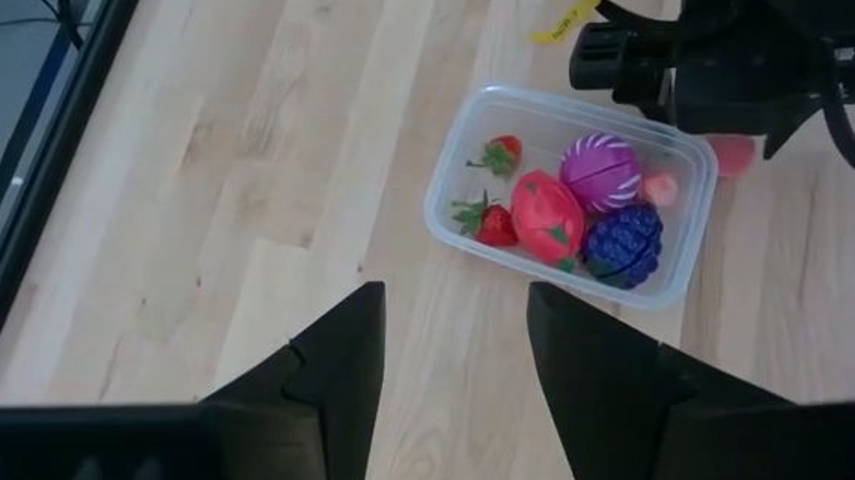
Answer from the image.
The estimated depth of the small red strawberry at (483, 218) from the camera is 35 centimeters.
The larger red fruit at (548, 211) lies roughly 22 centimeters from the fingertips.
In the pointing direction, the distance still to close between the jaws and the striped purple-pink ball at (601, 164) is 22 centimeters.
The left-right offset of the small red strawberry at (483, 218) with respect to the end effector is 4 centimeters right.
For the fingers to line up with the striped purple-pink ball at (601, 164), the hand should shift 11 centimeters right.
